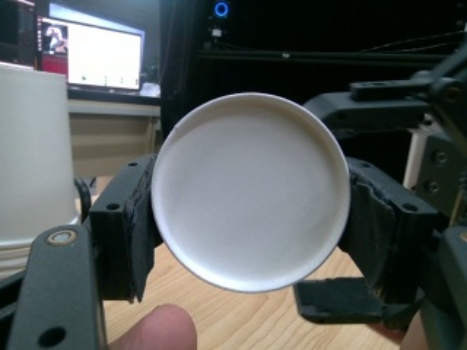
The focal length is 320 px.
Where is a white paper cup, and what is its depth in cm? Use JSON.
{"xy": [250, 193], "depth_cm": 9.7}
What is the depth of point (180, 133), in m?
0.099
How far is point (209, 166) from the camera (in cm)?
9.9
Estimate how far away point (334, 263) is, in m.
0.431
